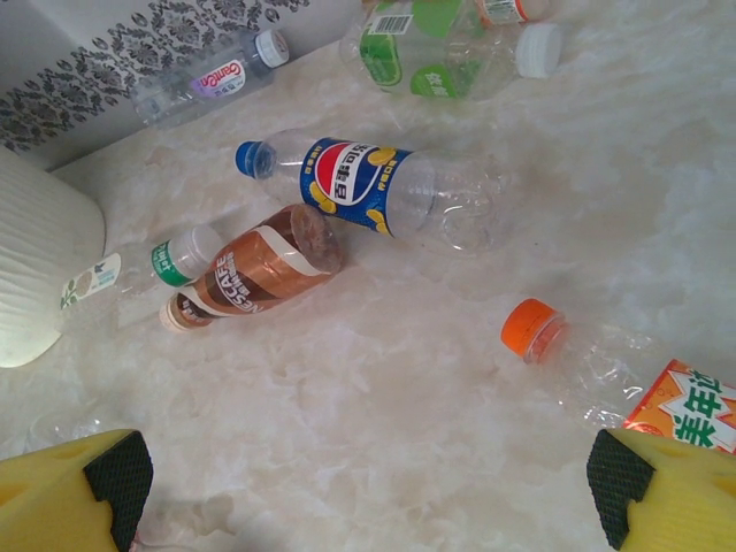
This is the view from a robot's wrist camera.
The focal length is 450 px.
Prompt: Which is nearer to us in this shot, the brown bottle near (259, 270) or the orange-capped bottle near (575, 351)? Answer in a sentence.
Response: The nearer to the camera, of the brown bottle near (259, 270) and the orange-capped bottle near (575, 351), is the orange-capped bottle.

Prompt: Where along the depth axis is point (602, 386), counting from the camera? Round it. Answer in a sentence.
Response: Judging by eye, point (602, 386) is 24 cm from the camera.

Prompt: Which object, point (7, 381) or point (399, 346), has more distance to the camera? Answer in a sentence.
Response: As for point (7, 381) and point (399, 346), the farther away is point (7, 381).

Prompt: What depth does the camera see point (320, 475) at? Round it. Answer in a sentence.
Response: Relative to the camera, point (320, 475) sits at a depth of 29 cm.

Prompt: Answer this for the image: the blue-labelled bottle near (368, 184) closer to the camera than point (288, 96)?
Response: Yes.

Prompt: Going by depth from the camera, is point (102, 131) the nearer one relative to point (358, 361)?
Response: No.

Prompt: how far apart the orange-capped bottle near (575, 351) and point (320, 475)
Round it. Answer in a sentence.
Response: The distance of the orange-capped bottle near (575, 351) from point (320, 475) is about 18 cm.

